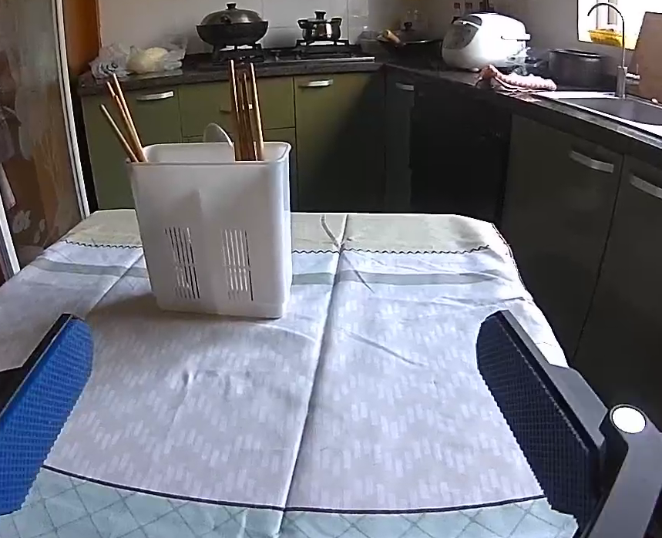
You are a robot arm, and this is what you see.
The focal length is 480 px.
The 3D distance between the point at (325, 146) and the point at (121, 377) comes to 172 centimeters.
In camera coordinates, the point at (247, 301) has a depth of 44 centimeters.
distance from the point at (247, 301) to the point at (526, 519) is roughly 31 centimeters
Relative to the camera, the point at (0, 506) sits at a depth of 6 centimeters.
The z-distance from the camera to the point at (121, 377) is 37 centimeters.
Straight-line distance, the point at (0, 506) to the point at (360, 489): 26 centimeters.
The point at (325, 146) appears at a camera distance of 197 centimeters.
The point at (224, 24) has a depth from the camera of 174 centimeters.
